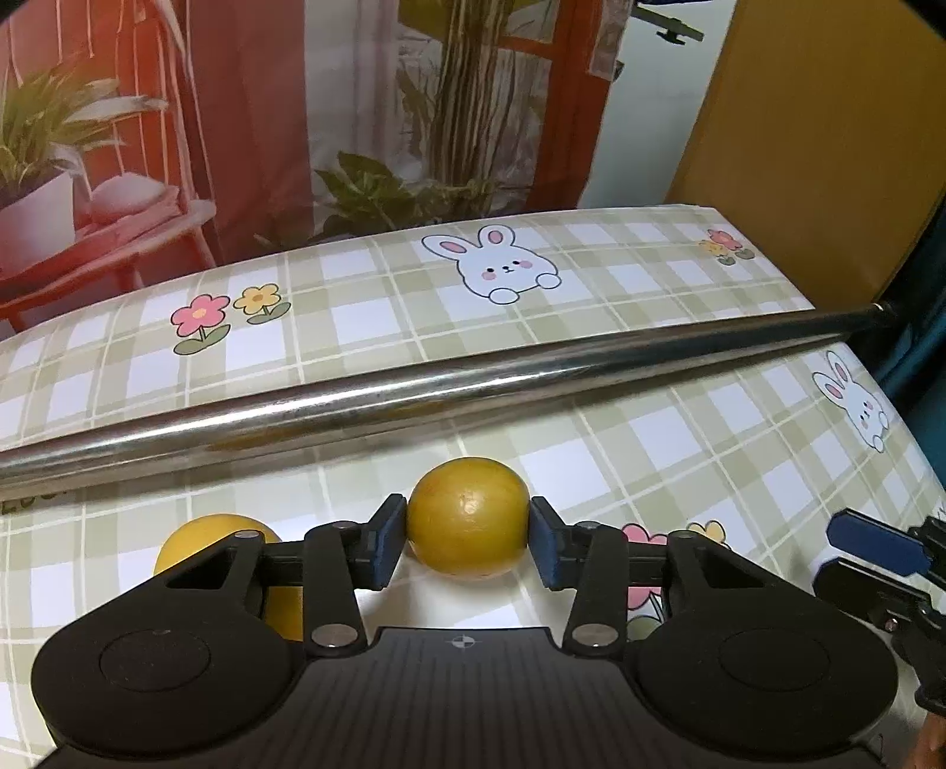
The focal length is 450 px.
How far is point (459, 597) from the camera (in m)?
0.16
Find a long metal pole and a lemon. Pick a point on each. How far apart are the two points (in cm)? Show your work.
Long metal pole: pixel (379, 401), depth: about 18.2 cm
Lemon: pixel (467, 511), depth: about 13.1 cm
Difference in the image plane: about 4.9 cm
Depth difference = 18.2 - 13.1 = 5.1 cm
Straight-line distance = sqrt(difference in the image plane^2 + depth difference^2) = sqrt(4.9^2 + 5.1^2) = 7.1 cm
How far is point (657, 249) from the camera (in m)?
0.34
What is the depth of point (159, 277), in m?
0.40
